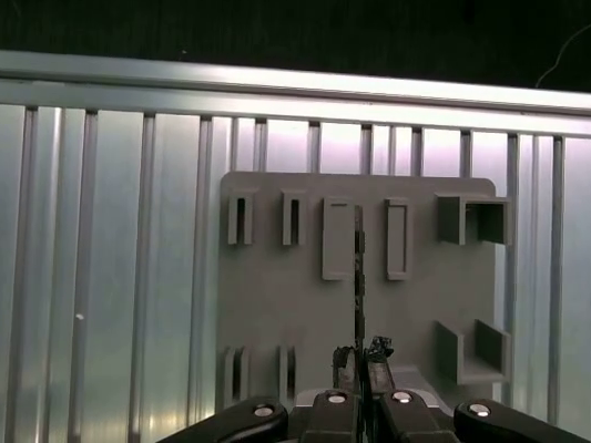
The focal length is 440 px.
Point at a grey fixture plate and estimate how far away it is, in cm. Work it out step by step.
Position in the image: (284, 315)
Edge pixels: (219, 288), (493, 293)
Span in the image = √((493 - 219)² + (293 - 288)²) = 274 px
Real span ≈ 20.5 cm
Distance = focal length × real span / span in the image = 440 × 20.5 / 274 = 32.9 cm
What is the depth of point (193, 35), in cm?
112.0
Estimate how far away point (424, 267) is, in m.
0.330
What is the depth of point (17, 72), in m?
0.300
